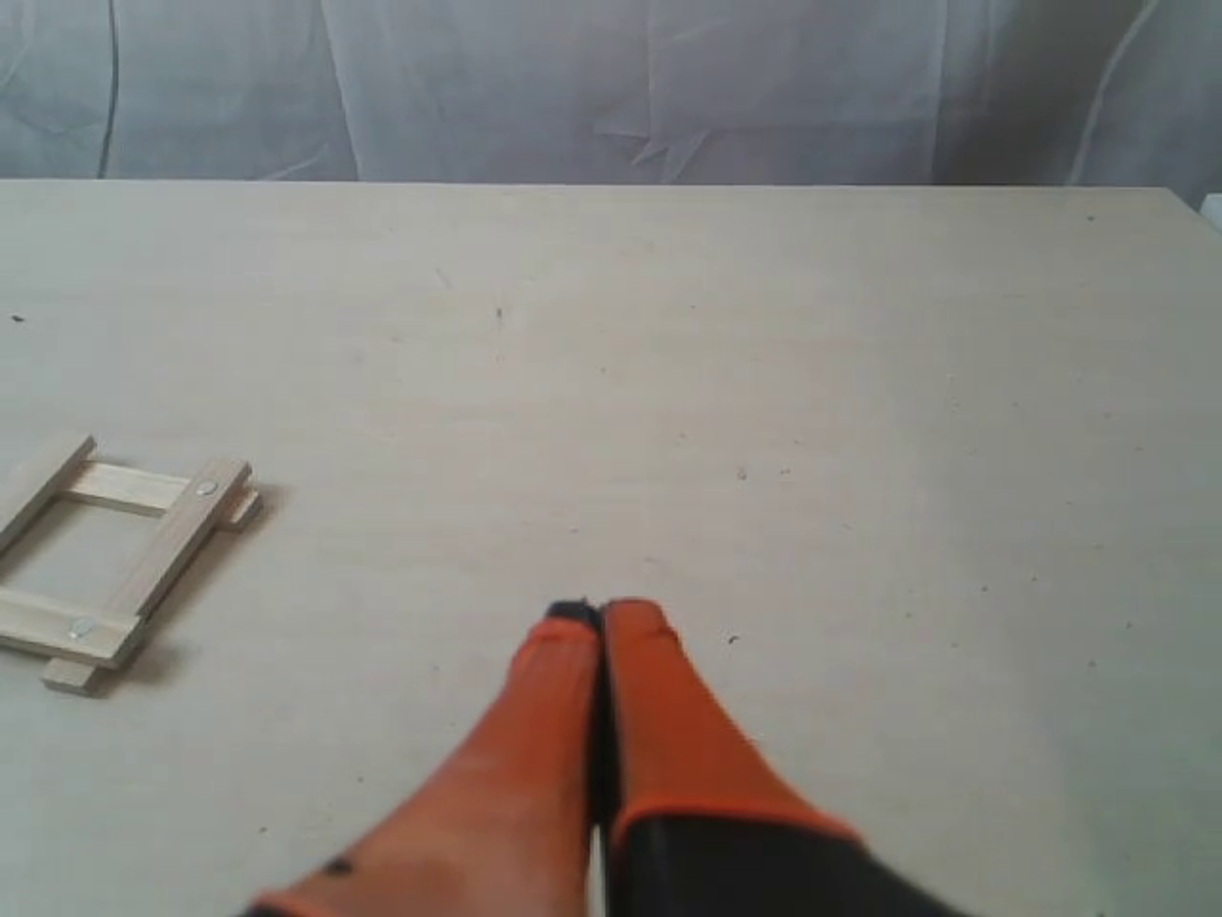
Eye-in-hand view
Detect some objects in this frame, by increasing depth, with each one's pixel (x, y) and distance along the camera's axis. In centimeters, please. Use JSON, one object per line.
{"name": "wooden frame", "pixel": [81, 644], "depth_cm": 32.6}
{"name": "gray fabric curtain", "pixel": [1127, 92], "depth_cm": 72.6}

